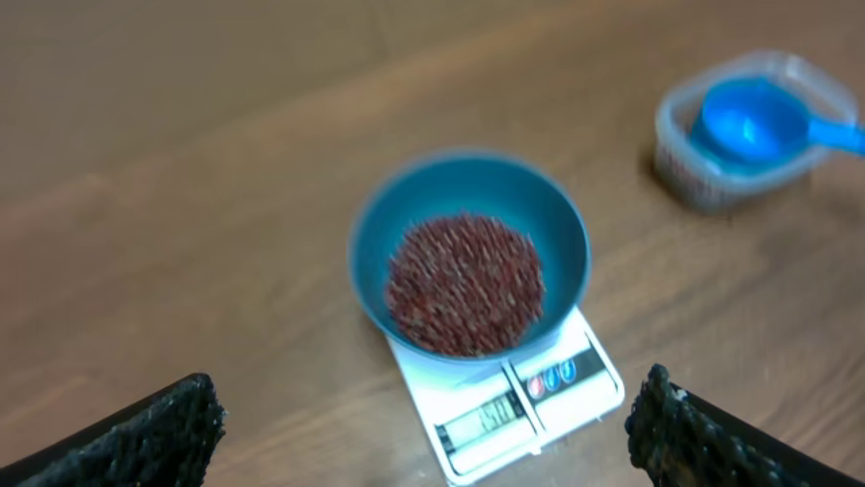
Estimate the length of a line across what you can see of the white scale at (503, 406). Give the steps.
Actual size: about 15.2 cm
Edges: (420, 416), (596, 339)
Size in pixels = sqrt((596 - 420)^2 + (416 - 339)^2) = 192 px
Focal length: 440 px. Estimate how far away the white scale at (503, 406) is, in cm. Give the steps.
Distance = focal length * actual size / size in pixels = 440 * 15.2 / 192 = 34.8 cm
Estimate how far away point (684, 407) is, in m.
0.082
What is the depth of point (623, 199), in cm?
43.7
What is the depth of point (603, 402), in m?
0.334
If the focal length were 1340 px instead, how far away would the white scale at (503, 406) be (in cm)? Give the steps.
Distance = focal length * actual size / size in pixels = 1340 * 15.2 / 192 = 106.1 cm
